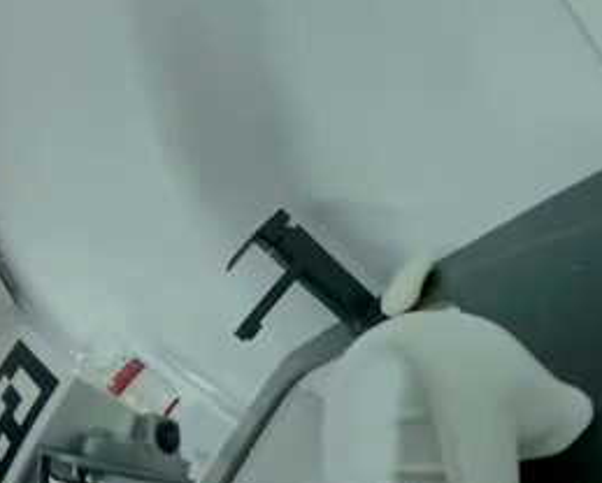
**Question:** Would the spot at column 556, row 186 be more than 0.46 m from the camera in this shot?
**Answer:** No

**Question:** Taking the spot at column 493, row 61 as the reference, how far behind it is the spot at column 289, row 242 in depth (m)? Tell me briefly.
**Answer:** Depth difference is 0.203 m.

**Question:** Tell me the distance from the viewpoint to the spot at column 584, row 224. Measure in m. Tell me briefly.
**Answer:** The depth is 0.194 m.

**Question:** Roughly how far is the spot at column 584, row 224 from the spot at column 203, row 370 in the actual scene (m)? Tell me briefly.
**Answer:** About 1.212 m apart.

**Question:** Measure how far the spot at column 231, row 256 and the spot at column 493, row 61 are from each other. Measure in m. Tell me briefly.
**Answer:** Around 0.515 m, point to point.

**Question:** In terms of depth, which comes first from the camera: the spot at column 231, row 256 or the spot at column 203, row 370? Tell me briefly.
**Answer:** That would be the spot at column 231, row 256.

